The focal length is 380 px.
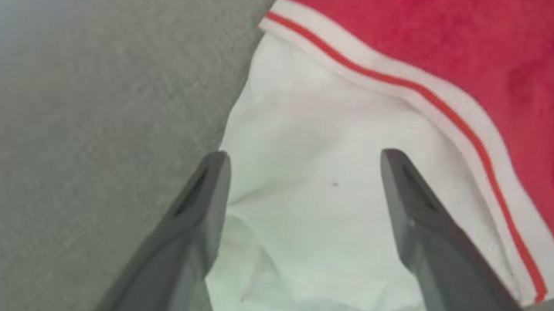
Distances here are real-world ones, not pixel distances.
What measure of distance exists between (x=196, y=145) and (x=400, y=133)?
8.7 centimetres

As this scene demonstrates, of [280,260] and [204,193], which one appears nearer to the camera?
[204,193]

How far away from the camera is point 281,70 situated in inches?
5.94

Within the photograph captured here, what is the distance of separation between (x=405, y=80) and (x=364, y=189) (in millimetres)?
45

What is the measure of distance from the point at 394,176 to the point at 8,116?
18.5 centimetres

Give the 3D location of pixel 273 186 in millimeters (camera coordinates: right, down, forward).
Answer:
(-1, 11, 144)

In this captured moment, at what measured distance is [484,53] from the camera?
13.7 cm

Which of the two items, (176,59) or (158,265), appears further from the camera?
(176,59)

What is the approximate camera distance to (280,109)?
14.8 centimetres

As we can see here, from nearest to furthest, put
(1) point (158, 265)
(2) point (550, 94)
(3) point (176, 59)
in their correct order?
(1) point (158, 265)
(2) point (550, 94)
(3) point (176, 59)

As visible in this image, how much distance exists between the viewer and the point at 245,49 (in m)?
0.170

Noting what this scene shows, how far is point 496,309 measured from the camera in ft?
0.196

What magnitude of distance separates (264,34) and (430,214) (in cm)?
10.7

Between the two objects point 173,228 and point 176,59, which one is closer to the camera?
point 173,228

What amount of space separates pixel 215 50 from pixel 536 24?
0.136m

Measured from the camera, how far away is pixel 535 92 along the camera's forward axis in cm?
13.4

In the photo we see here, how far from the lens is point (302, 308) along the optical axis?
140mm

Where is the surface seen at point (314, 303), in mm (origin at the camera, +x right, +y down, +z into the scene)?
(14, 53, 138)

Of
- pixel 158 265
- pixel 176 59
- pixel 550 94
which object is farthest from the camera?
pixel 176 59

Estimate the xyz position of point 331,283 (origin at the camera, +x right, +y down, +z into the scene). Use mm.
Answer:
(19, 45, 136)

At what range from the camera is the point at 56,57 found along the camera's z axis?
186mm

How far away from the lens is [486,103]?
135 mm
